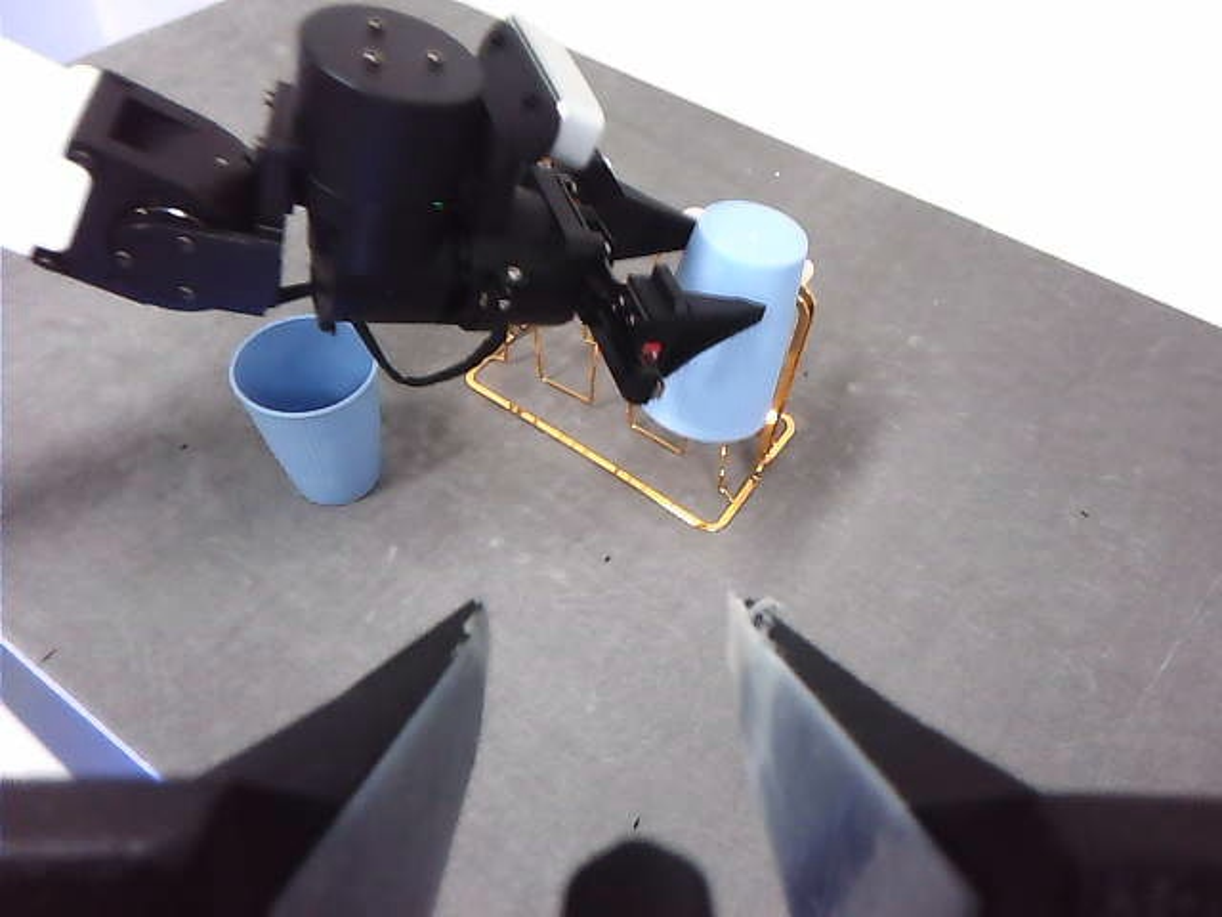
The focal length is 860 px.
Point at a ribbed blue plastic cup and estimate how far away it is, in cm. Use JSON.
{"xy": [302, 381], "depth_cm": 55.5}
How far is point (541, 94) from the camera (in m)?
0.311
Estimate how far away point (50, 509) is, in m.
0.547
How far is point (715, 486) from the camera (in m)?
0.607
